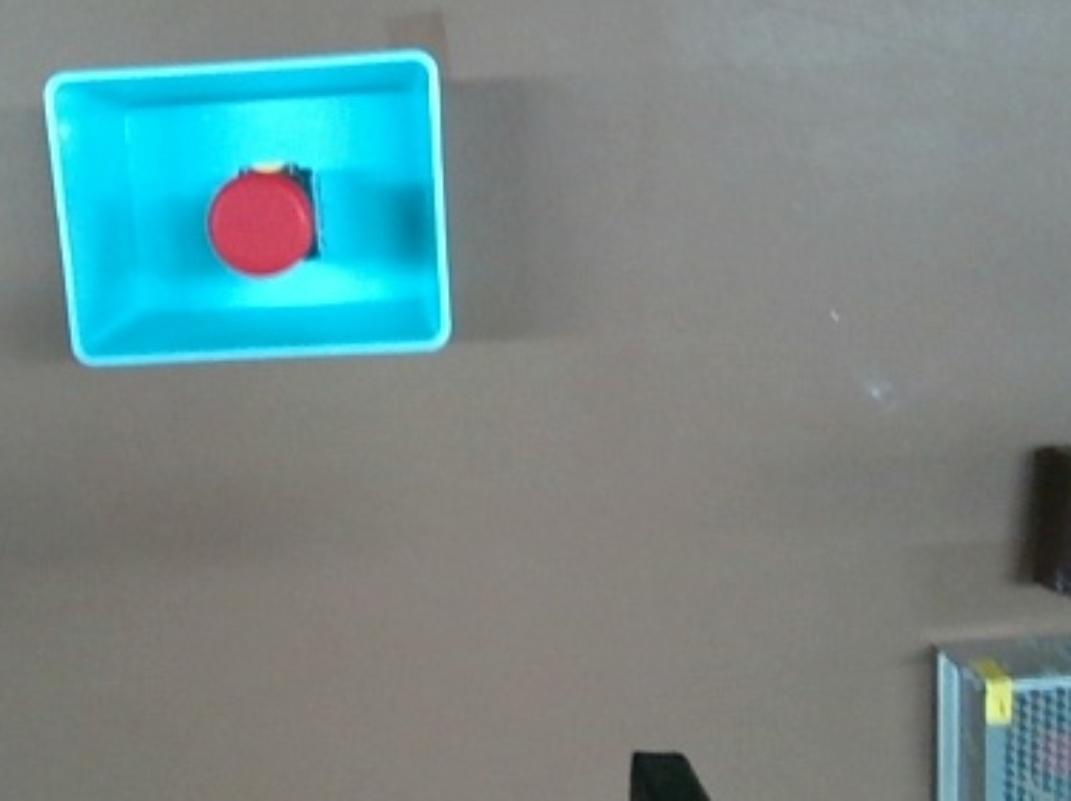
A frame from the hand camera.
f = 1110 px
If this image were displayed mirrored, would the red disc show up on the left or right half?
right

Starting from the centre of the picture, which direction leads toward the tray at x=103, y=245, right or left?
left

